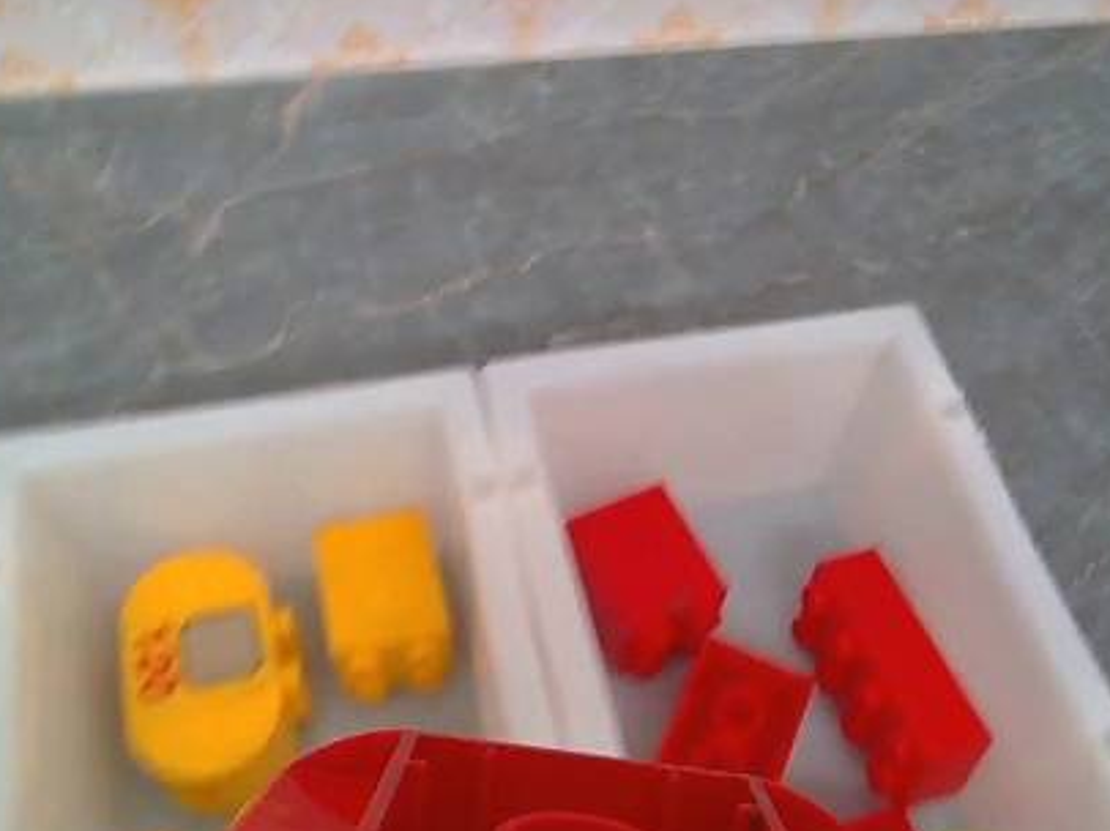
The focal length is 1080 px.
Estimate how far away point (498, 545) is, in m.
0.245
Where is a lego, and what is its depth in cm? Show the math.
Location: (657, 591)
Opposite edges: (618, 502), (677, 652)
Apparent size = √((677 − 618)² + (652 − 502)²) = 161 px
Physical size ≈ 4.5 cm
Distance from the camera = focal length × physical size ÷ apparent size = 1080 × 4.5 ÷ 161 = 30.2 cm
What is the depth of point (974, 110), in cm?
45.6
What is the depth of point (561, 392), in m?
0.273
